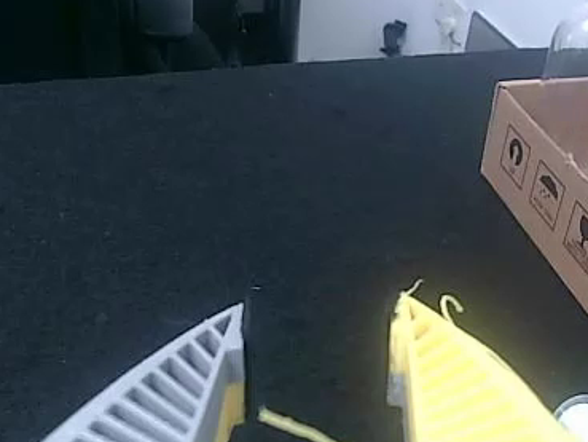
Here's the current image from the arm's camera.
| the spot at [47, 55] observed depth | 69 centimetres |
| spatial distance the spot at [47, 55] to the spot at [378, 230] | 49 centimetres |
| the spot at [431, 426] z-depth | 10 centimetres |
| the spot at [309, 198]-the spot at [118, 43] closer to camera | the spot at [309, 198] |
